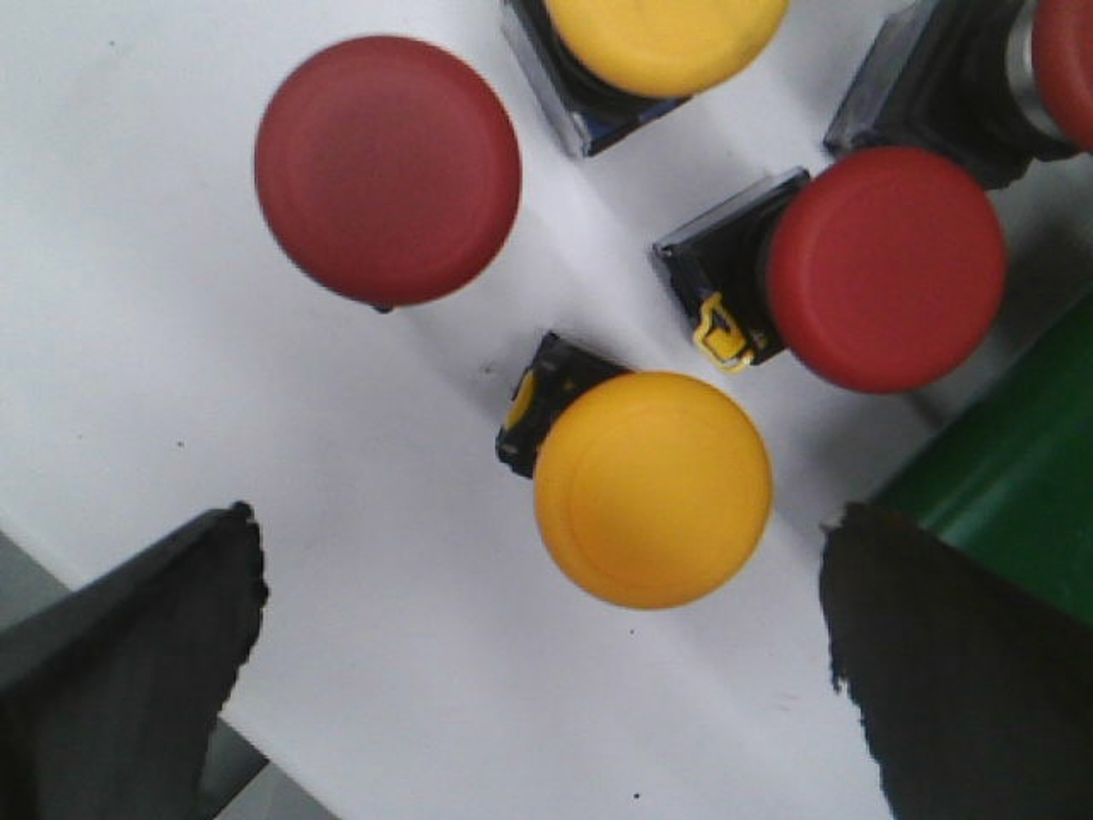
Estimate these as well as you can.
If someone pokes the left side of the red button near (388, 154) from the camera's perspective, does it slide farther or closer with respect to the yellow button near (651, 468)?
Answer: closer
Starting at the yellow button near (651, 468) in the picture, which horizontal direction leads toward the red button near (388, 154), right or left?
Answer: left
If a horizontal line swept up the image from its bottom edge, which would it touch first, the red button near (388, 154) or the yellow button near (651, 468)?
Answer: the yellow button
